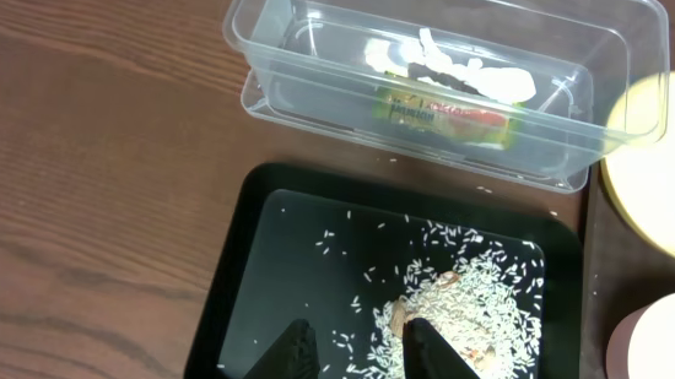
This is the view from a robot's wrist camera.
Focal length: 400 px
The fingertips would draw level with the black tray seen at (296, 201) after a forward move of 24.2 cm.
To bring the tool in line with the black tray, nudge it left.
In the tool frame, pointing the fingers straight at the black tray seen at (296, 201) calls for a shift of 5.1 cm left and 8.5 cm down.
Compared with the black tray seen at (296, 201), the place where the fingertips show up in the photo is lower.
